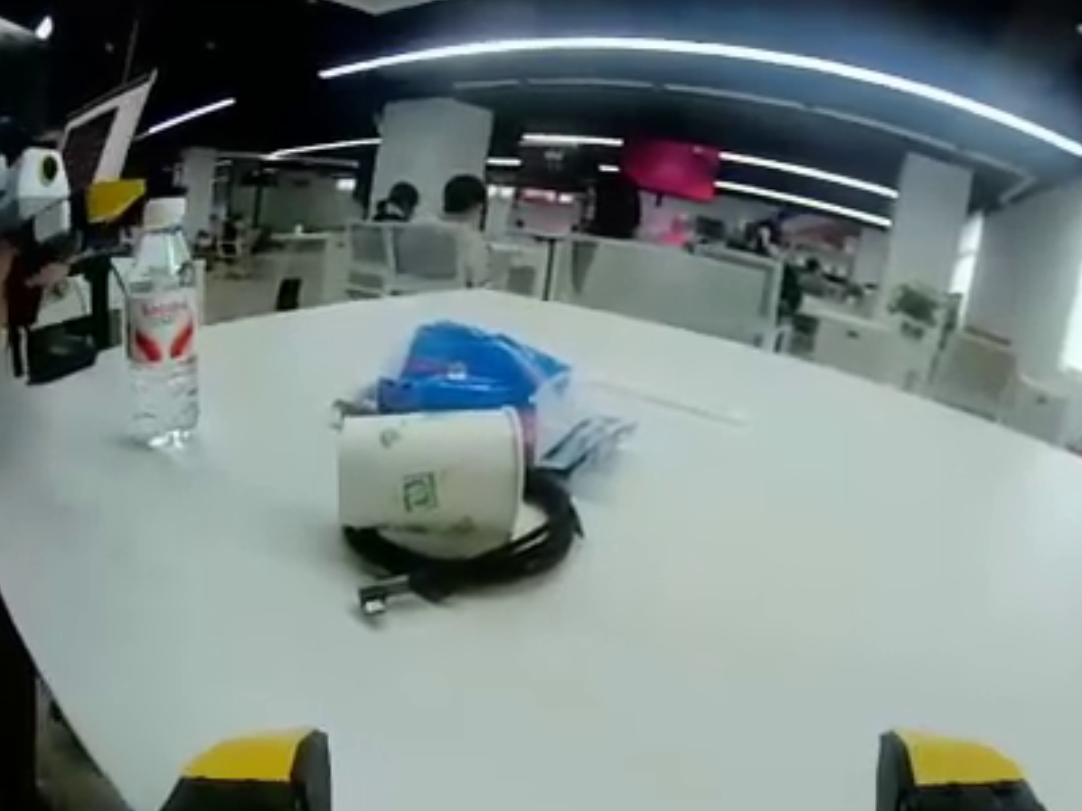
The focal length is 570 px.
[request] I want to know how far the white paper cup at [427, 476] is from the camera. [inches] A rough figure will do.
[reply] Roughly 10 in
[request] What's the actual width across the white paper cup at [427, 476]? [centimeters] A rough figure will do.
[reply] Roughly 9 cm
